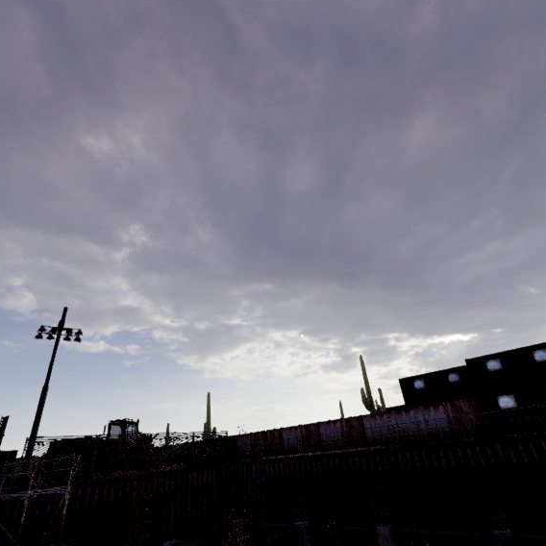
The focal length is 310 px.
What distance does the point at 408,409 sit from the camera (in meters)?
21.6

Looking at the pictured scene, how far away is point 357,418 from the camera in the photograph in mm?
23708

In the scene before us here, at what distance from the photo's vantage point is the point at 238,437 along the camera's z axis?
99.8 feet

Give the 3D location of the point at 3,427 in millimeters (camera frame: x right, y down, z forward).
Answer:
(-8117, 4629, 9403)

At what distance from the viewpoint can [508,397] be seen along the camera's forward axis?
60.1 feet

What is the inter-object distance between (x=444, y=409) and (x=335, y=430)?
8.52m

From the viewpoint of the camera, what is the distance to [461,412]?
19.5 meters

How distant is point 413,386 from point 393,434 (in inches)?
244

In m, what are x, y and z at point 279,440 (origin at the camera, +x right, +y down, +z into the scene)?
(0.63, 15.16, 27.45)

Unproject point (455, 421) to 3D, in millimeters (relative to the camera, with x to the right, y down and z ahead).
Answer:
(12078, 9730, 19584)

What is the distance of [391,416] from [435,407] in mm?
3233

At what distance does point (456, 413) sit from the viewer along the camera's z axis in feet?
64.7

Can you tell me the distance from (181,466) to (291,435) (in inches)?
392

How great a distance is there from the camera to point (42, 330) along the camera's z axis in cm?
2270

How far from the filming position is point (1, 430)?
31.0 ft

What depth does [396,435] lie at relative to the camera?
19.5 metres

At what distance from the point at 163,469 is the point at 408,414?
1891cm
